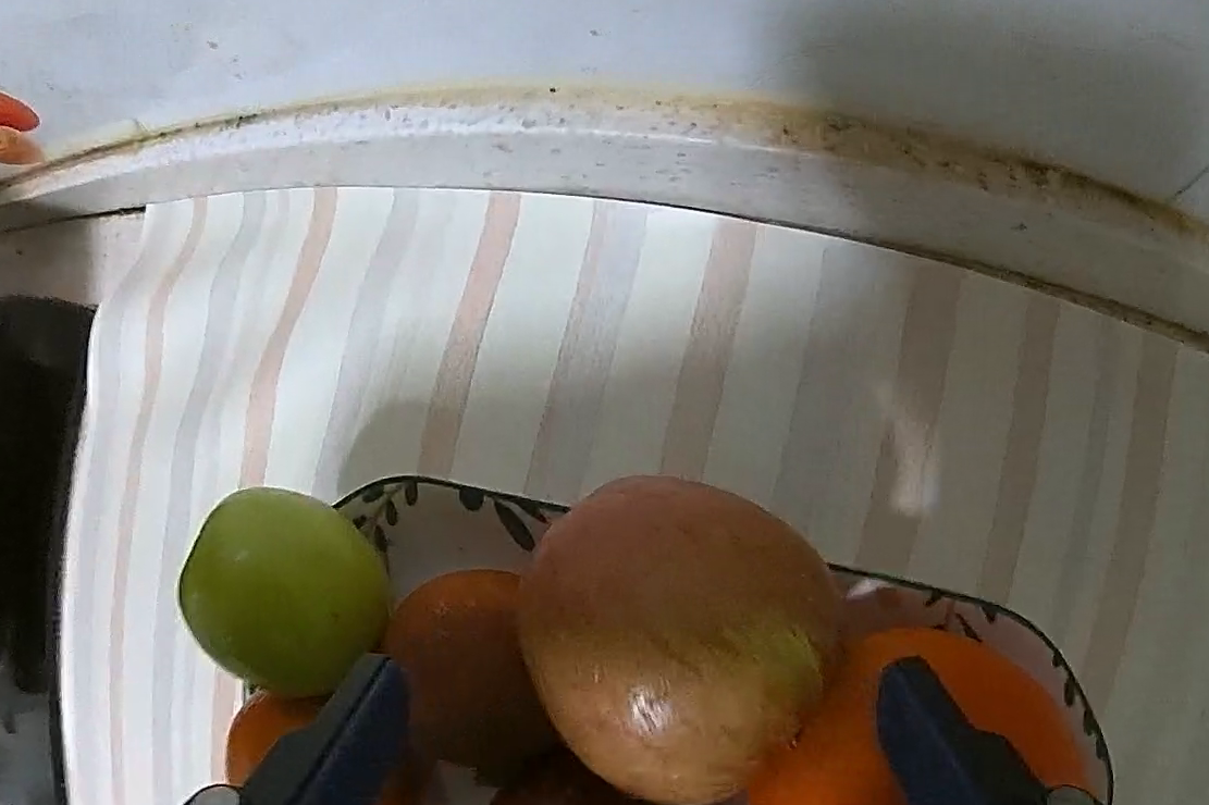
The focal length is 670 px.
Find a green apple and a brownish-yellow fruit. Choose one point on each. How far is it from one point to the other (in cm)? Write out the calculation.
Green apple: at (284, 595), depth: about 14.5 cm
Brownish-yellow fruit: at (677, 619), depth: about 11.3 cm
Difference across the image: about 9.3 cm
Depth difference = 14.5 - 11.3 = 3.2 cm
Total distance = sqrt(difference across the image^2 + depth difference^2) = sqrt(9.3^2 + 3.2^2) = 9.8 cm
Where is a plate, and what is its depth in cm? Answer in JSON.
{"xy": [429, 525], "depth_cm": 18.8}
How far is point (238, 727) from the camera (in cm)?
16.3
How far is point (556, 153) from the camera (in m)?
0.179
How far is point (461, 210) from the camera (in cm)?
21.5
